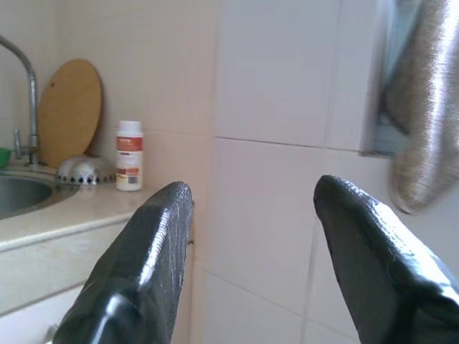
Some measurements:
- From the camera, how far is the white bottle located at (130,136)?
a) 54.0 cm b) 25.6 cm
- a
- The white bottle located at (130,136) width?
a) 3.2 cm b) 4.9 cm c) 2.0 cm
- b
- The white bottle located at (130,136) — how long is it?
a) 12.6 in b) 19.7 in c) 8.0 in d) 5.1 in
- d
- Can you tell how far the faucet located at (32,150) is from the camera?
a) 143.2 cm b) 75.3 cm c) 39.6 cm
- b
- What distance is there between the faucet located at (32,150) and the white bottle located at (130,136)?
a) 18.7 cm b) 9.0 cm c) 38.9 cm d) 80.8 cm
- c
